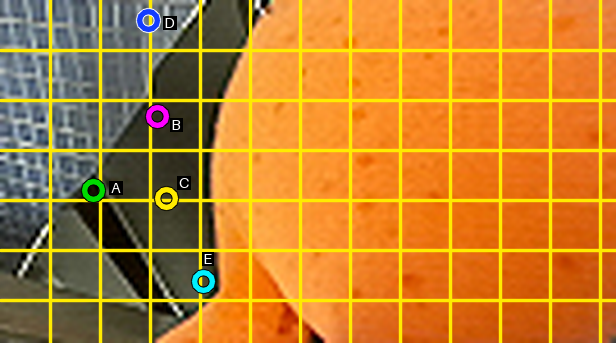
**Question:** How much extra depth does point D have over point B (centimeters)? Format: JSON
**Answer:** {"estimate_cm": 23.1}

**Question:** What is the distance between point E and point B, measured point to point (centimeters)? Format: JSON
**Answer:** {"estimate_cm": 18.6}

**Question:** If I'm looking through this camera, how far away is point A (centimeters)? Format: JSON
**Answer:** {"estimate_cm": 48.5}

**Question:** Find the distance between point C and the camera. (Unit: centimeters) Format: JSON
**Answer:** {"estimate_cm": 43.3}

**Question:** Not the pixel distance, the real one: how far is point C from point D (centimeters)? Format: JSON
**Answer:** {"estimate_cm": 35.7}

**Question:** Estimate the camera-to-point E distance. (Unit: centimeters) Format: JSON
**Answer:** {"estimate_cm": 43.8}

